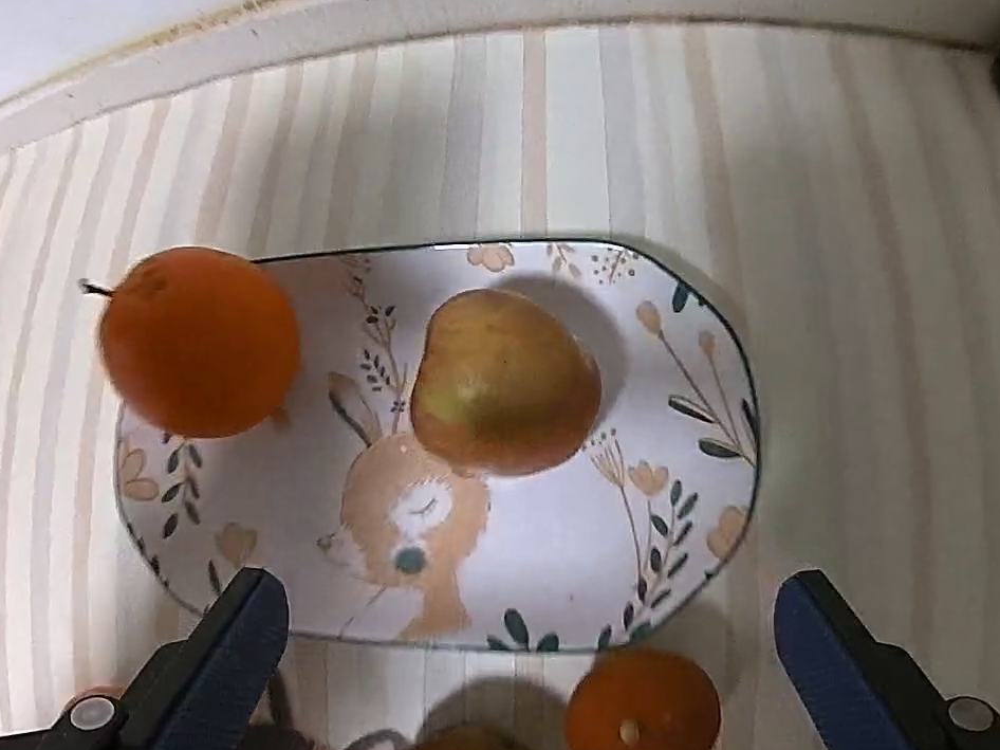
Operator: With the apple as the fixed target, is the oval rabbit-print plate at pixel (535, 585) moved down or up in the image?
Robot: up
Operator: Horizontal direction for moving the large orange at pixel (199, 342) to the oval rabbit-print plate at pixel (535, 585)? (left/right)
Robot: right
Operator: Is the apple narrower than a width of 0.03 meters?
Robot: no
